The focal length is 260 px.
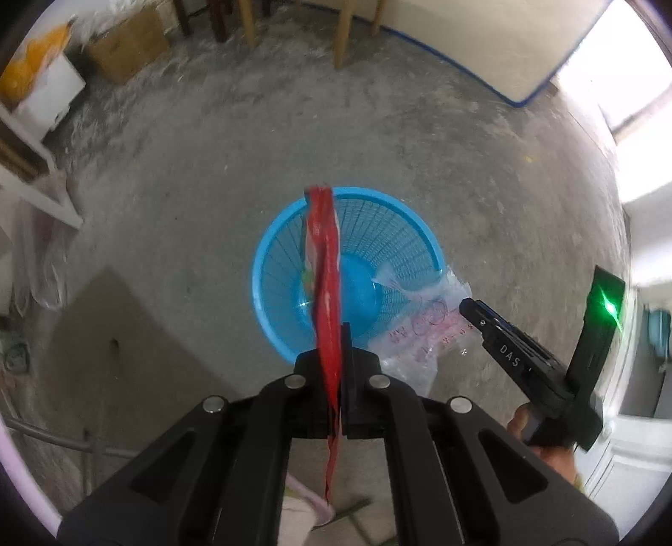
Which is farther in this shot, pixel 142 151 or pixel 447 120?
pixel 447 120

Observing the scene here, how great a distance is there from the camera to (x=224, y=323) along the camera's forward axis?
1.601ft

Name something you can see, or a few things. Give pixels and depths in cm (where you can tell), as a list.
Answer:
- cardboard box (124, 43)
- blue plastic basket (258, 268): 28.9 cm
- red snack wrapper (324, 260)

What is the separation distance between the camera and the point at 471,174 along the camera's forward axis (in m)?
0.602

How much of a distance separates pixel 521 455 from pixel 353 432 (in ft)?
0.164

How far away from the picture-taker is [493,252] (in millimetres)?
570

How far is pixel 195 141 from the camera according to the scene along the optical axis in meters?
0.541

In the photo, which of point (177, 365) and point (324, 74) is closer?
point (177, 365)

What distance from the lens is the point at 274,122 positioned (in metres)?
0.568

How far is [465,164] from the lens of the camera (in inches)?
23.84

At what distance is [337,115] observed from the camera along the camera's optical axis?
0.588m

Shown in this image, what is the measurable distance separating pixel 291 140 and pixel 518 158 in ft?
2.338

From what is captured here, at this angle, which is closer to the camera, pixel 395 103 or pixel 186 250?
pixel 186 250

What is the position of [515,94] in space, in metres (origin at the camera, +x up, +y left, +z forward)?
(0.685, -0.691, 0.644)

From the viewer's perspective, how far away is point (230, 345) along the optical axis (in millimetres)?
483

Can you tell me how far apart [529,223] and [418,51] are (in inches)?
29.56

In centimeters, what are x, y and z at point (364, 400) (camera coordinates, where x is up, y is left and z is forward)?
(-4.0, -0.9, 7.6)

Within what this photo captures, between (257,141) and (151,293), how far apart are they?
0.433 m
